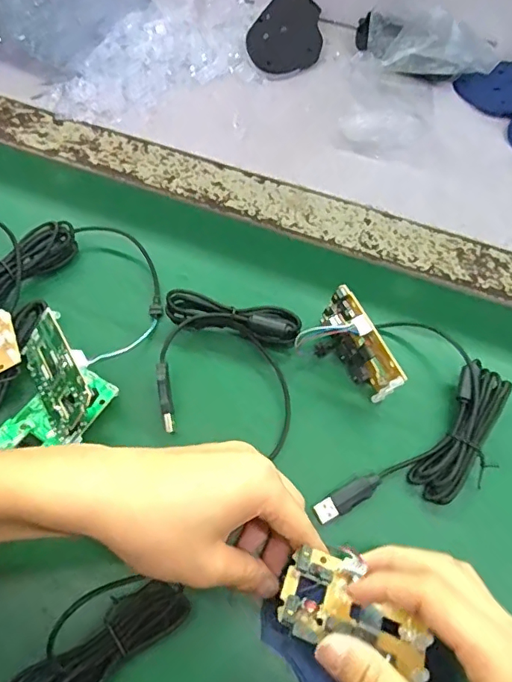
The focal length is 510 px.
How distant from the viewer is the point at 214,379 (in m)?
0.373

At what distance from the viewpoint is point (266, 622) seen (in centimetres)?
30.8

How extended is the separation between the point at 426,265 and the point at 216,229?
0.577 feet

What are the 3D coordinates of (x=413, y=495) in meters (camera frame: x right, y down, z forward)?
(0.103, 0.101, 0.342)

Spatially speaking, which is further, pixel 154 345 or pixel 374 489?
pixel 154 345

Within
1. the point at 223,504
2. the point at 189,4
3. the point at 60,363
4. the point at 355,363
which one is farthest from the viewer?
the point at 189,4

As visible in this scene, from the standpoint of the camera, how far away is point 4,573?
319 millimetres

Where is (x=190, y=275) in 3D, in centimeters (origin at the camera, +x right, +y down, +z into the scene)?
(-5.3, -5.3, 40.7)

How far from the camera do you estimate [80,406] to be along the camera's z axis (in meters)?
0.309

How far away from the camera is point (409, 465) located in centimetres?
34.6

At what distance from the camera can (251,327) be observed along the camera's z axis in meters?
0.365

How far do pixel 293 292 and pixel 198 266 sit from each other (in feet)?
0.262

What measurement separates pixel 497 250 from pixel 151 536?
0.352 metres

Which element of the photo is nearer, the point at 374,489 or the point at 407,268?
the point at 374,489

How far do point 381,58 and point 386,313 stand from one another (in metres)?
0.274

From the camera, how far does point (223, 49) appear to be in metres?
0.521

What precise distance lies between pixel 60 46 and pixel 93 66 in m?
0.036

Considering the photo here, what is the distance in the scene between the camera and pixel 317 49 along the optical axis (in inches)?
20.94

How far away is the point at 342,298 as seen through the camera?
1.159 ft

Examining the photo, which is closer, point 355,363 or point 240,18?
point 355,363

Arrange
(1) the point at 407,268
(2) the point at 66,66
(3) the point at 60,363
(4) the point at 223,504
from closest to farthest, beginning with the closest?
(4) the point at 223,504, (3) the point at 60,363, (1) the point at 407,268, (2) the point at 66,66

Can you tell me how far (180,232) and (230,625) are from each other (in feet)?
0.942

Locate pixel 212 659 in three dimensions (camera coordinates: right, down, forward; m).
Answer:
(-0.026, 0.185, 0.304)
